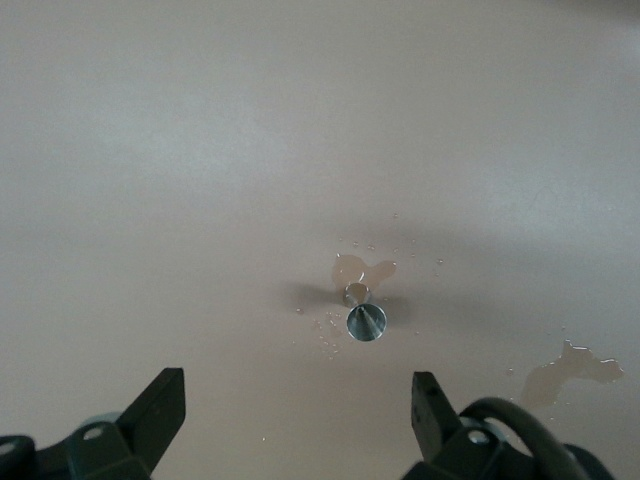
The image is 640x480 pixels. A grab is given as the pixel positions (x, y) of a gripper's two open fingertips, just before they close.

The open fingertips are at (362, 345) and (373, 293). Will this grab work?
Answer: Yes

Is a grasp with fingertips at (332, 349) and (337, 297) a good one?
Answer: No

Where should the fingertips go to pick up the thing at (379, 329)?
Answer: [[340, 327], [390, 310]]

